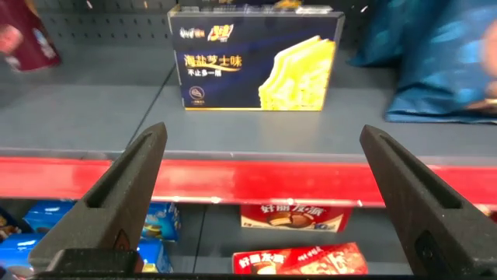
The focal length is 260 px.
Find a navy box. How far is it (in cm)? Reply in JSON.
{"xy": [256, 63], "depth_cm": 26.9}
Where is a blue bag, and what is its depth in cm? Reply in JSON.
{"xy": [435, 63], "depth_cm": 26.6}
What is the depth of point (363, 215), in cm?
65.8
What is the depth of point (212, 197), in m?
0.26
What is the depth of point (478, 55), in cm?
24.5
